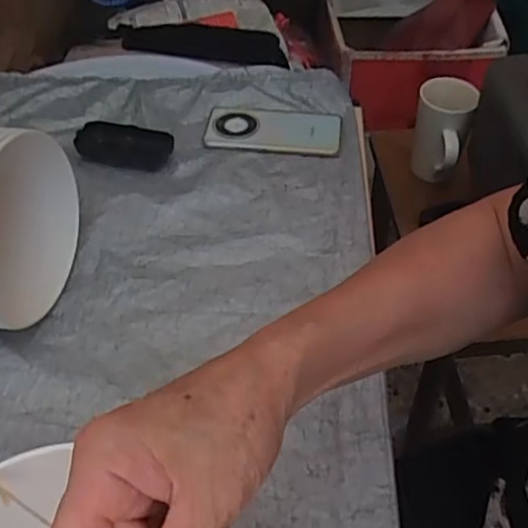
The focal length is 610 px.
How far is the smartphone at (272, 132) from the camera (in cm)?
76.8
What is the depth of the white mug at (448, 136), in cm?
95.5
